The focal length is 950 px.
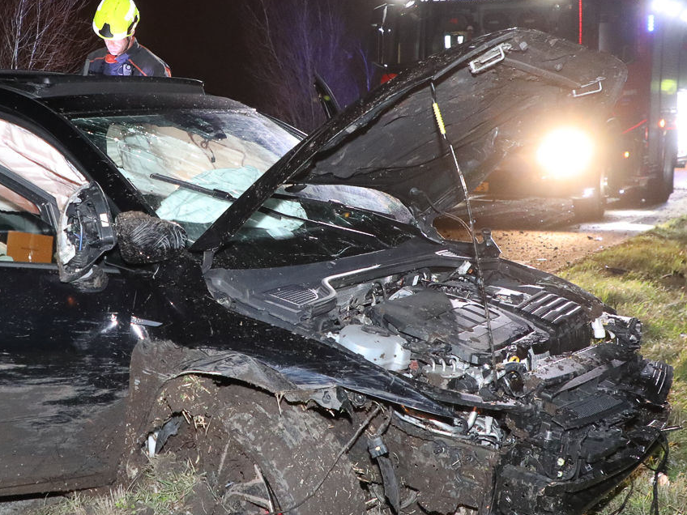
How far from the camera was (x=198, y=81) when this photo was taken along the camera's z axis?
188 inches

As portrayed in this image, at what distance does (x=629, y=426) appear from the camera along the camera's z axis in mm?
3129

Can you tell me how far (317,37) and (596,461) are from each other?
19578 mm

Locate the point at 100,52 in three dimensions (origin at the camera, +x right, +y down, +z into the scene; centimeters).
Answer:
(-177, -150, 676)

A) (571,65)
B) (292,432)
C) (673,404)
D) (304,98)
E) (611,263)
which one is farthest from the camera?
(304,98)

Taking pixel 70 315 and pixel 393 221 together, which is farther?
pixel 393 221

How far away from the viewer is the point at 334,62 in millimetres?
21597

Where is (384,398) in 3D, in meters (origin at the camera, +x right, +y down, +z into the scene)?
(0.11, 0.39, 2.70)

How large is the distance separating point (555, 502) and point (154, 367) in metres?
1.24

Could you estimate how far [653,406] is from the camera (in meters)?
3.28

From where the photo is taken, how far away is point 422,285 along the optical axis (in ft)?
11.9

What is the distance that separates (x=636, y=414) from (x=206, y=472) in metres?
1.36

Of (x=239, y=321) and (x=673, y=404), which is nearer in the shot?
(x=239, y=321)

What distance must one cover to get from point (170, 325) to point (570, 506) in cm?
129

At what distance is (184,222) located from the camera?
357 centimetres

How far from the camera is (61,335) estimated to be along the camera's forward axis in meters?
2.93

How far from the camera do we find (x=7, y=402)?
288cm

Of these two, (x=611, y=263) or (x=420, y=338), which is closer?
(x=420, y=338)

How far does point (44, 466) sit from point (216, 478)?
559 millimetres

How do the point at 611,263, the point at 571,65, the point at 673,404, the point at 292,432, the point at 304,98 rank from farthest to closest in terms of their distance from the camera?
the point at 304,98 > the point at 611,263 > the point at 673,404 > the point at 571,65 > the point at 292,432

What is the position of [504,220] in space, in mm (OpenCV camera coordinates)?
(2000, -470, 12464)

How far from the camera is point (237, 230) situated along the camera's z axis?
3.32 m

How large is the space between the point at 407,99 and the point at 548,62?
587 millimetres
